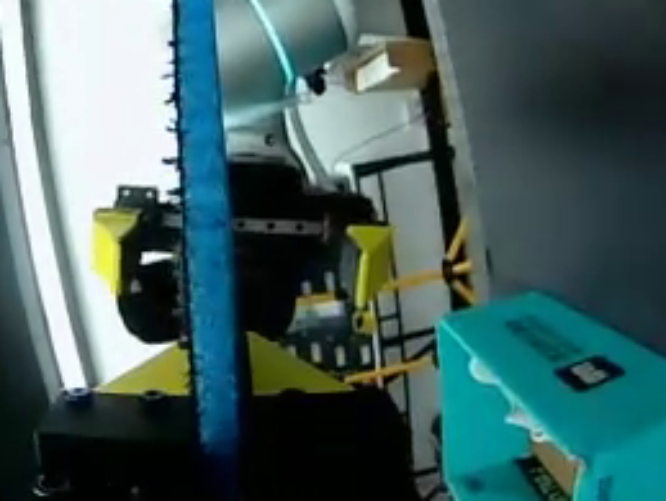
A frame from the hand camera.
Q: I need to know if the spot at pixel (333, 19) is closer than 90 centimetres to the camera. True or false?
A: true
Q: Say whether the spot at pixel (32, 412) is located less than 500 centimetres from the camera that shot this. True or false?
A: true
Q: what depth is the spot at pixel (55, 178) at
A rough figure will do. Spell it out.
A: three hundred thirteen centimetres
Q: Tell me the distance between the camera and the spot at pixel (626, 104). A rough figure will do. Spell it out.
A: forty-five centimetres
